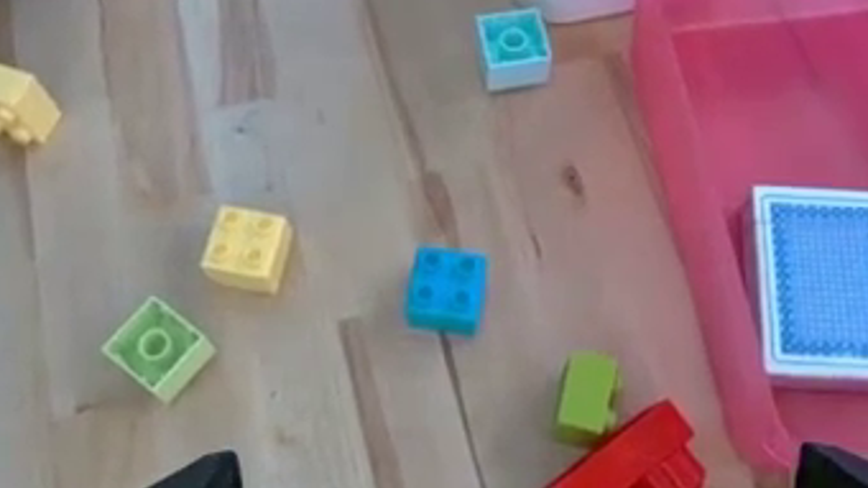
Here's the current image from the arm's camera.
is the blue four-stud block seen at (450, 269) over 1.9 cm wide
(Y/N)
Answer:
Y.
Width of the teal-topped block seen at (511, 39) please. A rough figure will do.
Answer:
4 cm.
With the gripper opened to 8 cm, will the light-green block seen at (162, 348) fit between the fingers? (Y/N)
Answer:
Y.
